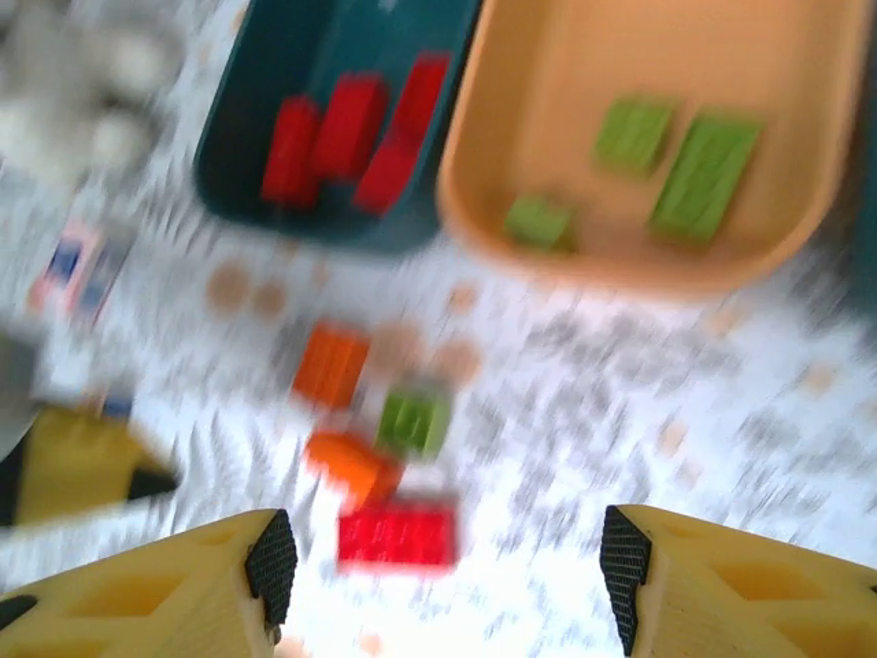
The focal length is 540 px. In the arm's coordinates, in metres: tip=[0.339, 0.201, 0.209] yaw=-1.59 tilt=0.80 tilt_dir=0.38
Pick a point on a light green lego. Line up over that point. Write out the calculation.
Light green lego: at (717, 150)
Where the gripper would land: (590, 499)
Error right in the picture: about 0.079 m
Error up in the picture: about 0.166 m
Picture right, in the arm's axes = (cos(yaw), sin(yaw)) = (cos(-1.59), sin(-1.59)) = (-0.019, -1.000)
Picture up, in the arm's axes = (-sin(yaw), cos(yaw)) = (1.000, -0.019)
Move = error right * picture right + error up * picture up = 0.079 * (-0.019, -1.000) + 0.166 * (1.000, -0.019) = (0.164, -0.082) m
New position = tip + move = (0.339, 0.201) + (0.164, -0.082) = (0.503, 0.119) m
Length of the move = sqrt(0.164^2 + (-0.082)^2) = 0.183 m
Already lined up (within 0.02 m)? 0.183 >= 0.02, so no
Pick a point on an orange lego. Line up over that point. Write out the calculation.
Orange lego: at (336, 352)
Where the gripper would land: (590, 499)
Error right in the picture: about -0.138 m
Error up in the picture: about 0.083 m
Picture right, in the arm's axes = (cos(yaw), sin(yaw)) = (cos(-1.59), sin(-1.59)) = (-0.019, -1.000)
Picture up, in the arm's axes = (-sin(yaw), cos(yaw)) = (1.000, -0.019)
Move = error right * picture right + error up * picture up = -0.138 * (-0.019, -1.000) + 0.083 * (1.000, -0.019) = (0.086, 0.136) m
New position = tip + move = (0.339, 0.201) + (0.086, 0.136) = (0.425, 0.337) m
Length of the move = sqrt(0.086^2 + 0.136^2) = 0.161 m
Already lined up (within 0.02 m)? 0.161 >= 0.02, so no
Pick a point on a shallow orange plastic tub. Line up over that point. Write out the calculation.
Shallow orange plastic tub: at (777, 62)
Where the gripper would land: (590, 499)
Error right in the picture: about 0.116 m
Error up in the picture: about 0.214 m
Picture right, in the arm's axes = (cos(yaw), sin(yaw)) = (cos(-1.59), sin(-1.59)) = (-0.019, -1.000)
Picture up, in the arm's axes = (-sin(yaw), cos(yaw)) = (1.000, -0.019)
Move = error right * picture right + error up * picture up = 0.116 * (-0.019, -1.000) + 0.214 * (1.000, -0.019) = (0.212, -0.120) m
New position = tip + move = (0.339, 0.201) + (0.212, -0.120) = (0.551, 0.081) m
Length of the move = sqrt(0.212^2 + (-0.120)^2) = 0.244 m
Already lined up (within 0.02 m)? 0.244 >= 0.02, so no
